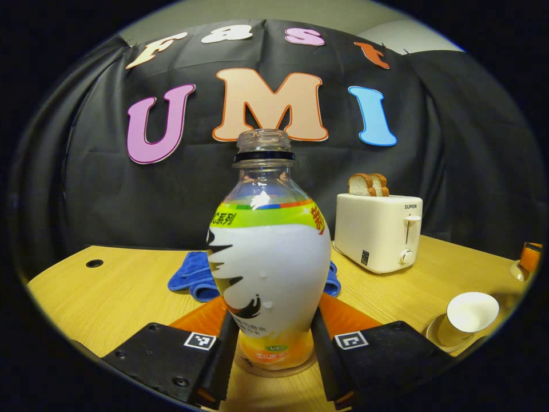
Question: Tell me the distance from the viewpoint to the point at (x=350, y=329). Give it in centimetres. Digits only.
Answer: 6.8

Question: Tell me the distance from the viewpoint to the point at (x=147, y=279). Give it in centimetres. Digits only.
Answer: 27.7

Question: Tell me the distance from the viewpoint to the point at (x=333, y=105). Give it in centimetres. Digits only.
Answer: 52.4

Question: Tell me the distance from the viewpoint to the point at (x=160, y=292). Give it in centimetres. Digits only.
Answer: 24.1

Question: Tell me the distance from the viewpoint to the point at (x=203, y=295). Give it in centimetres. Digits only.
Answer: 23.6

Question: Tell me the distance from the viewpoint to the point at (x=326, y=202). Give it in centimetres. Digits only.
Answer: 57.5

